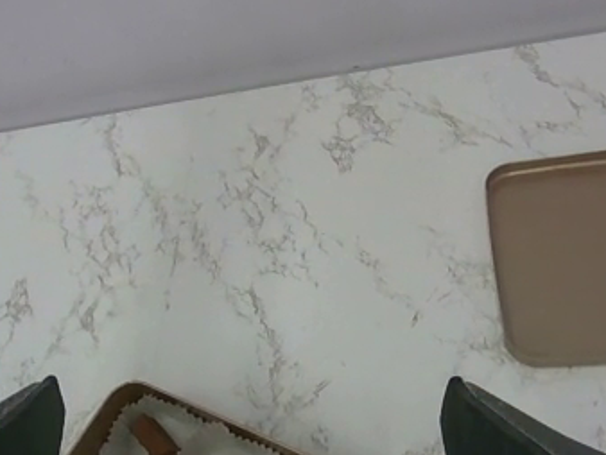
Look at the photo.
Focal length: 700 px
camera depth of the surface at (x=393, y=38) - 0.726 m
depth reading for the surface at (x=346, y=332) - 0.527 m
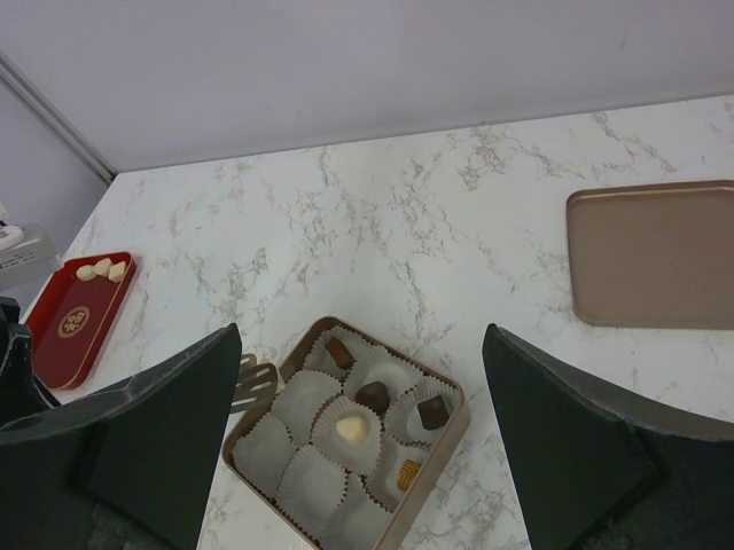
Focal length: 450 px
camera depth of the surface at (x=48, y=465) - 0.061 m
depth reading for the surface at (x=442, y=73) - 0.656 m
